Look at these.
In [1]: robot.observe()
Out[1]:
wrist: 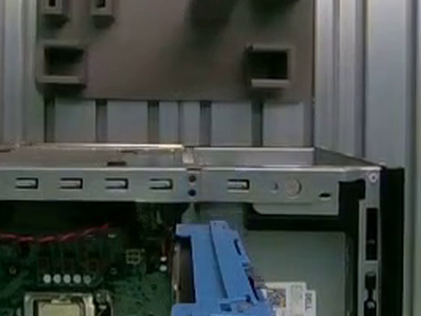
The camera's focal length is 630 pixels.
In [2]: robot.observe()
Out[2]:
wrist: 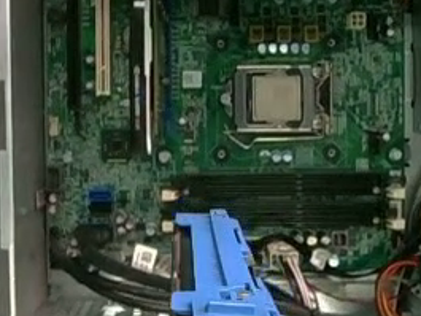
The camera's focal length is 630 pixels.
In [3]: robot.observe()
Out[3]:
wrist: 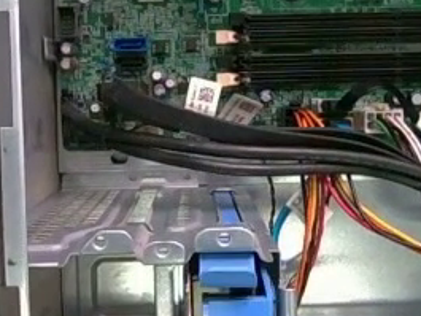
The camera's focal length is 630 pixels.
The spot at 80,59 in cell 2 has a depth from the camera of 16.5 inches.
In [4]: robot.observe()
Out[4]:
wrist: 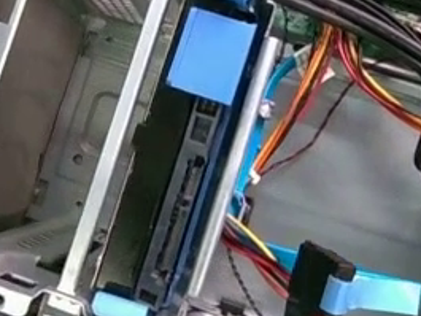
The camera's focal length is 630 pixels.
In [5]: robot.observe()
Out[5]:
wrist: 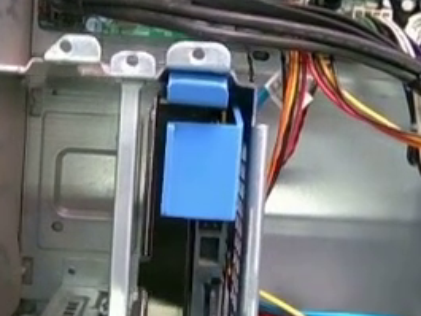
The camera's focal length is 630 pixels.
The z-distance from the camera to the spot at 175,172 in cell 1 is 12.2 inches.
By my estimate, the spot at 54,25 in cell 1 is 18.0 inches from the camera.
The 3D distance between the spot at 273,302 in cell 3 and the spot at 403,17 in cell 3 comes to 7.2 inches.
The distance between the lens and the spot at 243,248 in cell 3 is 7.3 inches.
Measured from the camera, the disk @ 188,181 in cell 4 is 7.9 inches away.
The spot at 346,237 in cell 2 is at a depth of 16.9 inches.
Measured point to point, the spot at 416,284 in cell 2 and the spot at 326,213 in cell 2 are 3.1 inches apart.
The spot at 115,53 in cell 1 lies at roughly 18.2 inches from the camera.
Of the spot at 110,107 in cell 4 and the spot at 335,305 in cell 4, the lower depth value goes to the spot at 335,305 in cell 4.
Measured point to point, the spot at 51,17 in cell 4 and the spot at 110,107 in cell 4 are 3.0 inches apart.
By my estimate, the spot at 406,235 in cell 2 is 16.9 inches from the camera.
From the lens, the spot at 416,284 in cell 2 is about 17.1 inches away.
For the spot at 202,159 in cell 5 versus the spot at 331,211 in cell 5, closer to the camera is the spot at 202,159 in cell 5.
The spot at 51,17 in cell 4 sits 11.3 inches from the camera.
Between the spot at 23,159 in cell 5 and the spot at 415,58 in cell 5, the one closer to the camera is the spot at 415,58 in cell 5.
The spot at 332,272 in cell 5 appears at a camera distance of 13.6 inches.
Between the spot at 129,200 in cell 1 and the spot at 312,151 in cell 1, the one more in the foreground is the spot at 129,200 in cell 1.
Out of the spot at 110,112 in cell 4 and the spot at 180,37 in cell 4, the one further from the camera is the spot at 110,112 in cell 4.
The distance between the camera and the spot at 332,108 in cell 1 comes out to 19.1 inches.
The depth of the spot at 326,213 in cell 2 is 16.9 inches.
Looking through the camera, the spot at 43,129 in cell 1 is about 18.6 inches away.
